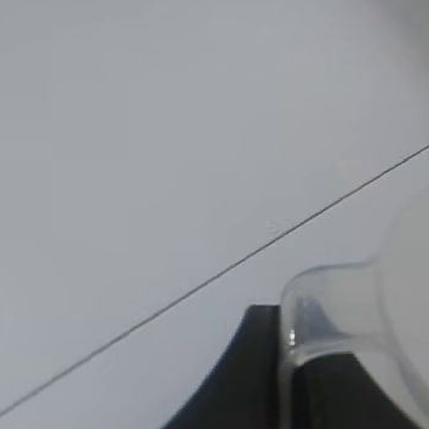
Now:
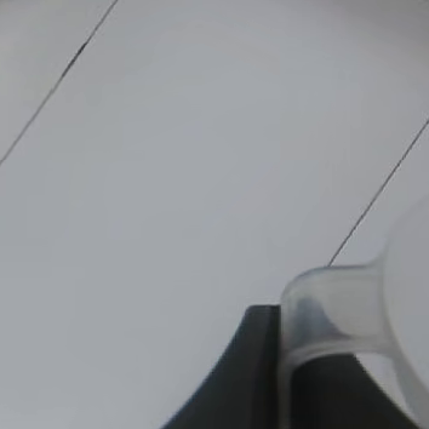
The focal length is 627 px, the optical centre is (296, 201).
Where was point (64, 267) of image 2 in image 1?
[21, 141]
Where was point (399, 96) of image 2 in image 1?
[411, 109]
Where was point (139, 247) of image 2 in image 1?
[105, 152]
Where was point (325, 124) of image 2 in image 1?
[332, 107]
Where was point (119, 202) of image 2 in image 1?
[101, 101]
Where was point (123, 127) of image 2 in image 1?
[132, 29]
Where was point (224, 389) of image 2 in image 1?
on the gripper
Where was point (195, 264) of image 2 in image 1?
[155, 190]
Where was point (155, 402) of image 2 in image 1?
[65, 307]
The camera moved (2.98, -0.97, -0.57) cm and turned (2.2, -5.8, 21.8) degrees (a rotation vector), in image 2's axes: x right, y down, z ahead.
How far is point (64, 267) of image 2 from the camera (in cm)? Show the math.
In image 1: (21, 141)
Lens distortion: small
Corrected for the turn = (21, 141) rotated by (-2.2, 5.8, -21.8) degrees = (94, 257)
Parallax in x = 94 - 64 = 30 px
Pixels from centre = 94 - 296 = -202 px
Depth = (focal length * move right - pixels from centre * move ahead) / parallax = (627 * 2.98 - (-202) * (-0.57)) / 30 = (1868.46 - 115.14) / 30 = 1753.32 / 30 = 58.4 cm
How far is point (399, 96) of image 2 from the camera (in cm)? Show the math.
In image 1: (411, 109)
Lens distortion: small
Corrected for the turn = (411, 109) rotated by (-2.2, 5.8, -21.8) degrees = (437, 83)
Parallax in x = 437 - 399 = 38 px
Pixels from centre = 437 - 296 = 141 px
Depth = (focal length * move right - pixels from centre * move ahead) / parallax = (627 * 2.98 - 141 * (-0.57)) / 38 = (1868.46 - (-80.37)) / 38 = 1948.83 / 38 = 51.3 cm
